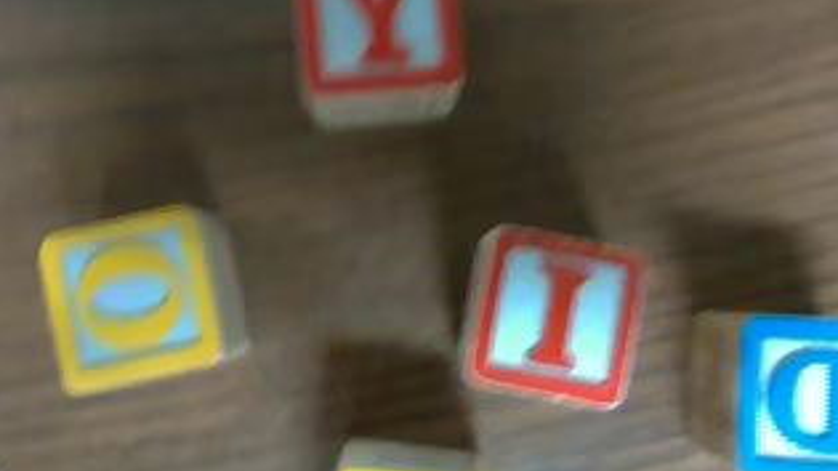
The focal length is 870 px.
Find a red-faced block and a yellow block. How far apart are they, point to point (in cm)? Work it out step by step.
Red-faced block: pixel (559, 286), depth ≈ 16.1 cm
Yellow block: pixel (129, 278), depth ≈ 15.9 cm
Difference across the image ≈ 8.0 cm
Depth difference = 16.1 - 15.9 = 0.2 cm
Total distance = √(difference across the image² + depth difference²) = √(8.0² + 0.2²) = 8.0 cm
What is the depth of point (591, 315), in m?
0.161
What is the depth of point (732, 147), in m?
0.196
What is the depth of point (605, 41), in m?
0.197
